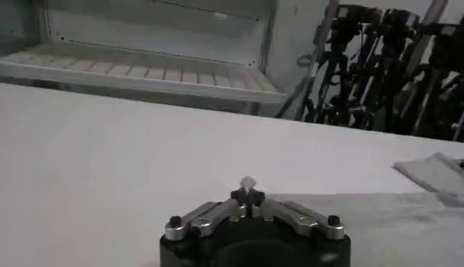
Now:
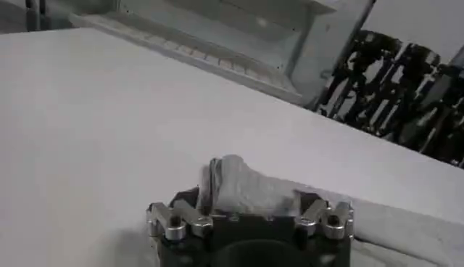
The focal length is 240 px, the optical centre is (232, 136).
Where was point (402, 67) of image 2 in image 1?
[382, 37]
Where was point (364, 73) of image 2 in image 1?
[344, 53]
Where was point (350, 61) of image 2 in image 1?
[327, 42]
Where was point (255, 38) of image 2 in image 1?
[217, 38]
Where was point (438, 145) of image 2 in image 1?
[433, 108]
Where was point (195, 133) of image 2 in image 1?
[147, 252]
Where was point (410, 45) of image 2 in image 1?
[388, 11]
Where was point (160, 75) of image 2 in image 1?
[91, 137]
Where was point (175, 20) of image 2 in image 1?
[121, 37]
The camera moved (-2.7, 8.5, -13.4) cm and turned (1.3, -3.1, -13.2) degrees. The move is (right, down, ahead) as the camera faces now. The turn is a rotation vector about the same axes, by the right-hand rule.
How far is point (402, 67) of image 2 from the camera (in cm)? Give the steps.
Match in image 1: (382, 37)
Lens distortion: small
With the camera's turn undone = (382, 37) rotated by (-1.3, 3.1, 13.2) degrees = (418, 79)
Parallax in x = 418 − 402 = 16 px
Pixels from centre = 418 − 232 = 186 px
Depth = (focal length × move right − pixels from centre × move ahead) / parallax = (240 × (-2.7) − 186 × (-13.4)) / 16 = (-648 − (-2492.4)) / 16 = 1844.4 / 16 = 115.3 cm
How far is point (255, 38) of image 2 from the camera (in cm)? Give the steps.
Match in image 1: (217, 38)
Lens distortion: small
With the camera's turn undone = (217, 38) rotated by (-1.3, 3.1, 13.2) degrees = (252, 45)
Parallax in y = 45 − 38 = 7 px, too small to triangulate
Depth ≈ 122.5 cm
